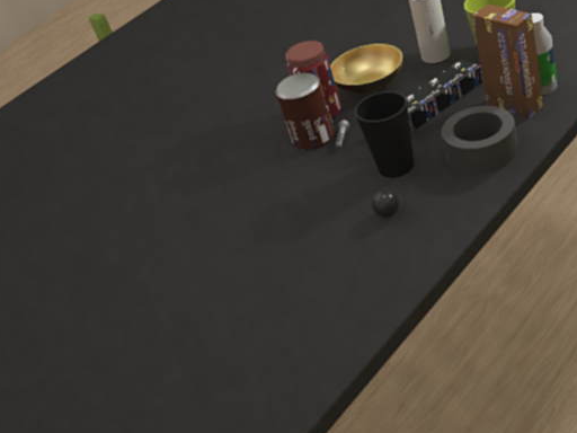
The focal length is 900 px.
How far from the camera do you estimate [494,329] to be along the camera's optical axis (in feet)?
7.300

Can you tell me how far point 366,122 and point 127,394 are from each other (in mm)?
507

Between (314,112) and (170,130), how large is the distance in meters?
0.346

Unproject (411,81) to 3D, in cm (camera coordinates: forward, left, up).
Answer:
(159.6, -22.0, 24.1)

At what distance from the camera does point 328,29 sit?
1.840 meters

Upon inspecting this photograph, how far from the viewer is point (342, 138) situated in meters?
1.495

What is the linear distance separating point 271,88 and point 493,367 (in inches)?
35.58

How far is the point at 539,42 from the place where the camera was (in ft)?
4.578

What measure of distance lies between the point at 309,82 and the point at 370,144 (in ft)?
0.573

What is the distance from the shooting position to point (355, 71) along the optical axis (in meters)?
1.657

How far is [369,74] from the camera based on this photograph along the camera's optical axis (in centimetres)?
164.7

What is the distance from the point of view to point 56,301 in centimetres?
139.1

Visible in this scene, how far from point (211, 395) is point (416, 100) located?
61.4 centimetres

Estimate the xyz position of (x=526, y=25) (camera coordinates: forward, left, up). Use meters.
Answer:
(1.327, -0.357, 0.287)

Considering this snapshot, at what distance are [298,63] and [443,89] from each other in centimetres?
24.6

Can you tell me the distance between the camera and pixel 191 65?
188.1cm

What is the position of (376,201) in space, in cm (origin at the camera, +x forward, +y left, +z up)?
(130.1, -12.8, 2.2)

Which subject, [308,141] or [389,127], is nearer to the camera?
[389,127]

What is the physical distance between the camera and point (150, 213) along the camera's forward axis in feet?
4.932
